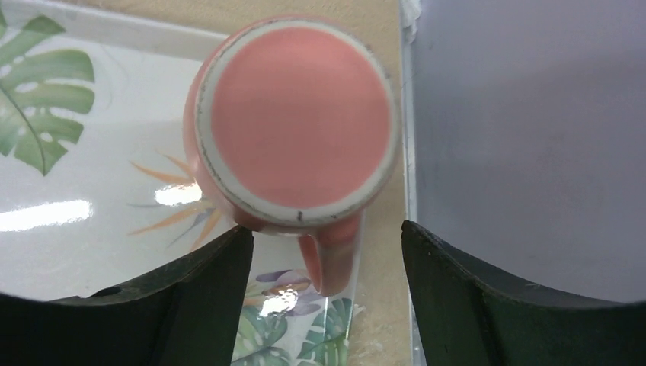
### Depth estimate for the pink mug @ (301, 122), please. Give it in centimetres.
Close to 8.9cm.

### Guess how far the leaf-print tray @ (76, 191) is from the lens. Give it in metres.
About 0.167m.

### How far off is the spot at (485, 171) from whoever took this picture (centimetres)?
The camera is 19.3cm from the spot at (485, 171).

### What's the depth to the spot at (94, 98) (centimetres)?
Roughly 16.6cm from the viewpoint.

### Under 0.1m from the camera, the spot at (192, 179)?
nope

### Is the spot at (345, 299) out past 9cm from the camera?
yep

